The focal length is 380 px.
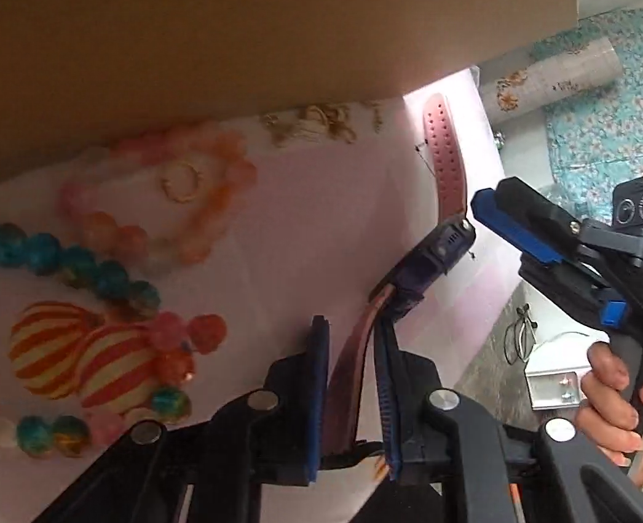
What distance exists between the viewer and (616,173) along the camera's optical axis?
1.24 meters

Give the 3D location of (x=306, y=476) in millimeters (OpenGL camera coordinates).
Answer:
(-4, -47, -73)

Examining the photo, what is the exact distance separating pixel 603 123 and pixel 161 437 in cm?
181.9

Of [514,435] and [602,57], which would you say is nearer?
[514,435]

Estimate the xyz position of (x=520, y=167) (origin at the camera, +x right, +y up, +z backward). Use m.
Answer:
(0.908, 0.420, -1.516)

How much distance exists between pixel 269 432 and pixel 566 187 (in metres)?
1.74

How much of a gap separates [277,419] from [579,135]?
1771 mm

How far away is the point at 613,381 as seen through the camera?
0.12 m

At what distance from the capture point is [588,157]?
1.30 meters

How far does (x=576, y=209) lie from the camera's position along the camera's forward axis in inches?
53.91

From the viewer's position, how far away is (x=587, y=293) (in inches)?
5.85

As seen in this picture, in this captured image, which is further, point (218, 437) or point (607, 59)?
point (607, 59)

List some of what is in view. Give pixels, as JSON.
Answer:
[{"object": "bench", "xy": [284, 218]}, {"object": "watch", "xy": [429, 255]}]

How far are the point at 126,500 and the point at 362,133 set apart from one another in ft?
0.60

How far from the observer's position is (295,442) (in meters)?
0.08

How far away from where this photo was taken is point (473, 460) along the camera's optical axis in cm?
6.3

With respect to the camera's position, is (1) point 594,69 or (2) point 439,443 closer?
(2) point 439,443

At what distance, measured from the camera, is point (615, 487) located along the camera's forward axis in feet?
0.15
